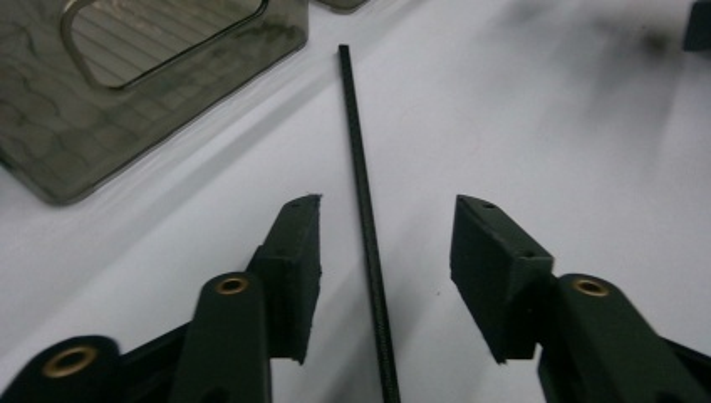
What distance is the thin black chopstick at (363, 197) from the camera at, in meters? 0.146 m
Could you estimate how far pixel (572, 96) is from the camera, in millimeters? 198 mm
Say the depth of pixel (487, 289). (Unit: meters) 0.078 m
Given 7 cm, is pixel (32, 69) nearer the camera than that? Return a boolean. false
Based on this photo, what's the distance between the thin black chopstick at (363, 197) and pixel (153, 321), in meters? 0.084 m
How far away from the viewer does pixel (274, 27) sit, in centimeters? 17.5 cm
